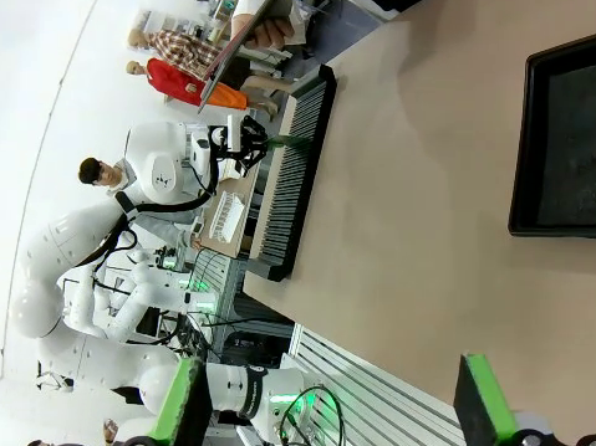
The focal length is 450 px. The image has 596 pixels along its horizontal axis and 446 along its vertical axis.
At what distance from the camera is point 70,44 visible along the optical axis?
4.647m

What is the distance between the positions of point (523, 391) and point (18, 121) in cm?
560.7

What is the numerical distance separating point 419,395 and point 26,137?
5.335 meters

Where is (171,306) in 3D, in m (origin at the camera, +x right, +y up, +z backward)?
(-0.619, -0.401, -2.088)

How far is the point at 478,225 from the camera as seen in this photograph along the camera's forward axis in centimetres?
46.2

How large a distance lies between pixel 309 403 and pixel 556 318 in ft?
2.536

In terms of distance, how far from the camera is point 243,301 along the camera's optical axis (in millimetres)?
2219

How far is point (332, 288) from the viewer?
2.430ft

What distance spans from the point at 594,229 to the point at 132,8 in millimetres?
5823

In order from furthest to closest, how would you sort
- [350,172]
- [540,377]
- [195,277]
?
[195,277]
[350,172]
[540,377]

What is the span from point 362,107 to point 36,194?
504.8 cm

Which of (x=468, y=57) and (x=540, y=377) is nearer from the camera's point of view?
(x=540, y=377)

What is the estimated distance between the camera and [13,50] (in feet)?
14.230

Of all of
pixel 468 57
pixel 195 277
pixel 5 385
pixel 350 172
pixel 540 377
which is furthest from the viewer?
pixel 5 385

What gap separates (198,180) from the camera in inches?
38.75

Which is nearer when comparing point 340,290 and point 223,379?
point 340,290

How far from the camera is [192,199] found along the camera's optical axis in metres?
1.007

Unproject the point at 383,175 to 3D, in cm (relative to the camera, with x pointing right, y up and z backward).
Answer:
(13.2, 7.3, -67.8)

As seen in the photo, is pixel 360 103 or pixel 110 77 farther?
pixel 110 77

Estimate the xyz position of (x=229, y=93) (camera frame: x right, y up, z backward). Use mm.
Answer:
(-767, 1440, -4802)

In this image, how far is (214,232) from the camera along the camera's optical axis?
2.411 m

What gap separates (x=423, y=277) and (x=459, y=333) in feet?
0.329

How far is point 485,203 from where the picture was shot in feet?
1.501
